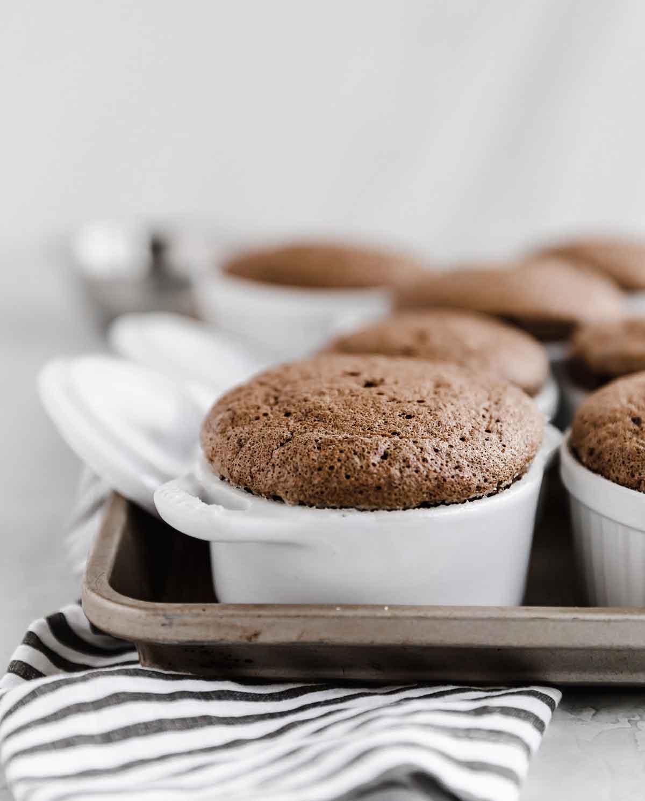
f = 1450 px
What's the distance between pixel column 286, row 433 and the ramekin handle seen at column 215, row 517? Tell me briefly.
They're about 3.6 centimeters apart.
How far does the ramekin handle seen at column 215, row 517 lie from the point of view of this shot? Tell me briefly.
Close to 40.9 centimeters.
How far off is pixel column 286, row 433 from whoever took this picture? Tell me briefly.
That's 43.0 centimeters.
